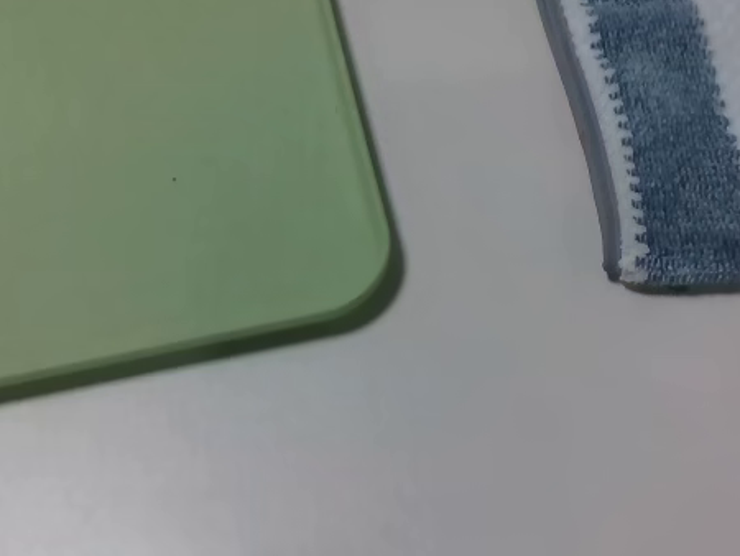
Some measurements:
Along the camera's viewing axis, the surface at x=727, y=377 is 14.6 inches out.
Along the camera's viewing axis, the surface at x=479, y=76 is 17.3 inches out.
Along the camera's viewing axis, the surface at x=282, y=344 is 14.9 inches out.
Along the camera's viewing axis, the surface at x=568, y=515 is 13.6 inches out.
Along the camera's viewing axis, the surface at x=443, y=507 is 13.6 inches out.
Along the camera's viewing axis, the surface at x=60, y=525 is 13.6 inches out.
